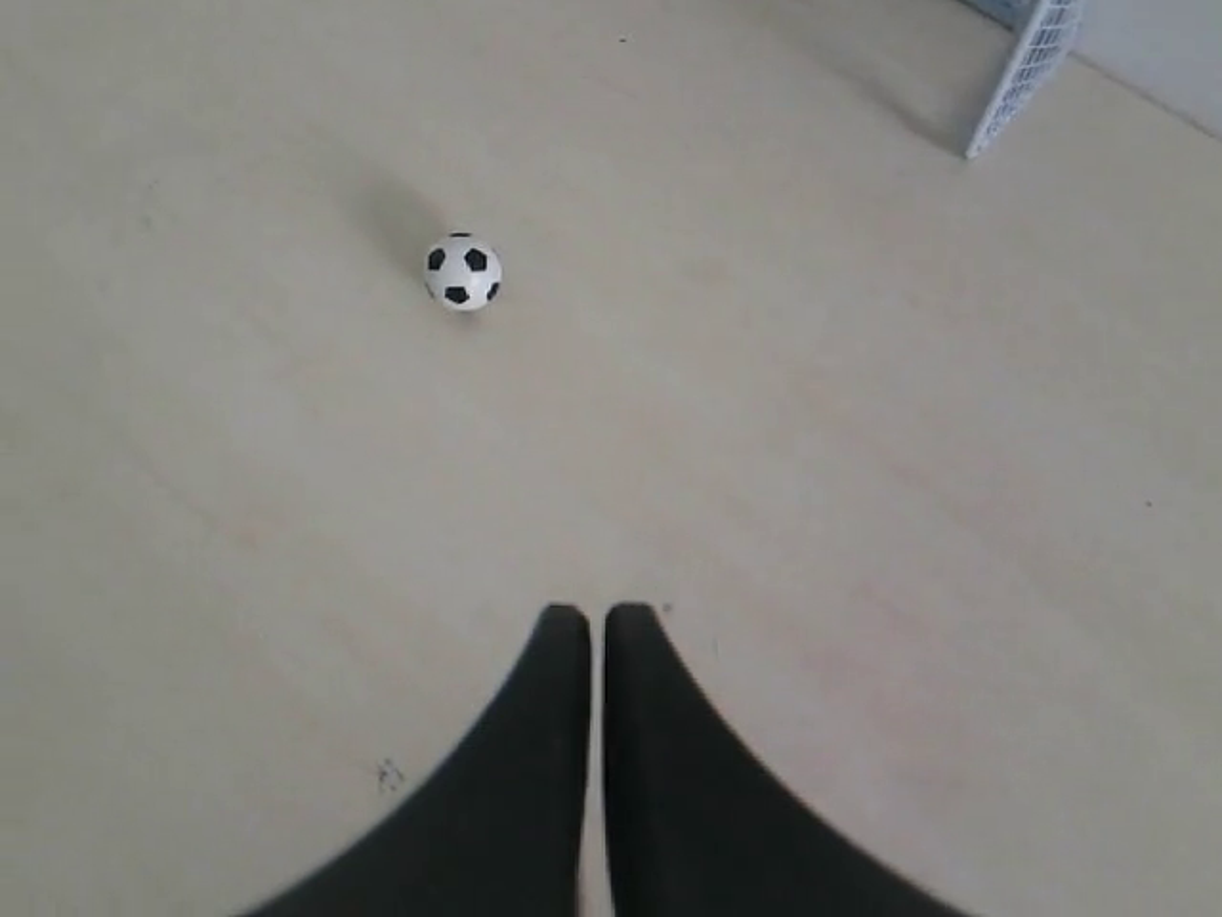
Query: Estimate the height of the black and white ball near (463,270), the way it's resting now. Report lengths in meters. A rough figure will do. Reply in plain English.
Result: In this pose, the height of the black and white ball near (463,270) is 0.03 m.
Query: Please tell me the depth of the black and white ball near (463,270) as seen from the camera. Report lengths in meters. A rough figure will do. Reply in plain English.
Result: The z-distance from the camera to the black and white ball near (463,270) is 0.41 m.
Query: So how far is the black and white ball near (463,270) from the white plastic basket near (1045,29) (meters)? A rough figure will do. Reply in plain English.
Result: The black and white ball near (463,270) and the white plastic basket near (1045,29) are 0.28 m apart.
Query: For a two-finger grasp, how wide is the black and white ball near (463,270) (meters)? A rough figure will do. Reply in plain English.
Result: The black and white ball near (463,270) measures 0.03 m across.
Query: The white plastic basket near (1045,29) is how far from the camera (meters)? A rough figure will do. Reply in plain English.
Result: Seen from the camera, the white plastic basket near (1045,29) lies at a depth of 0.42 m.
